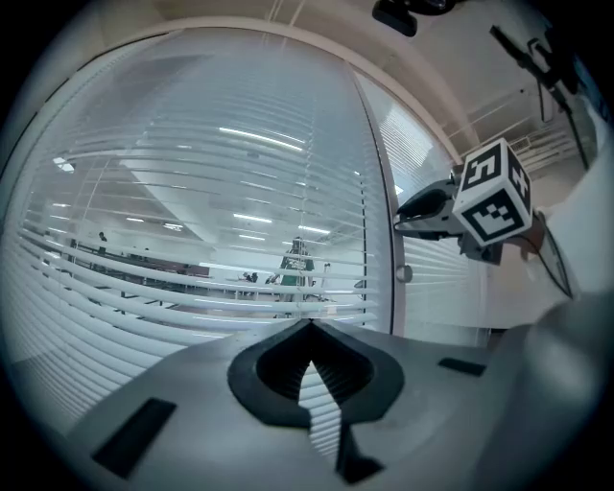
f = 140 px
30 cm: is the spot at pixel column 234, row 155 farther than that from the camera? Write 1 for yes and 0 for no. 0
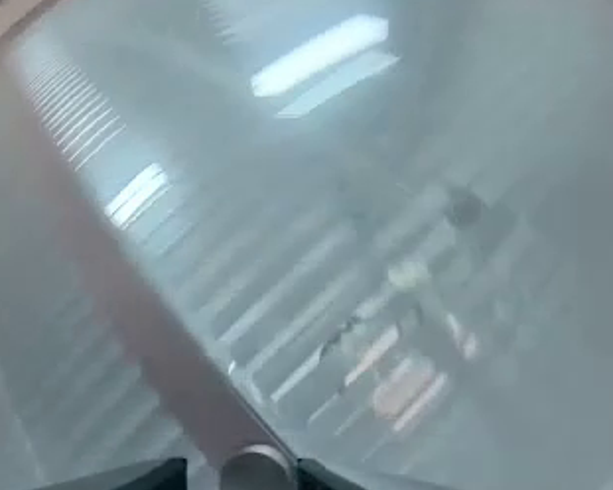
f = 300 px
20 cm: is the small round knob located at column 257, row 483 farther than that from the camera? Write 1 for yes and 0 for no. 0
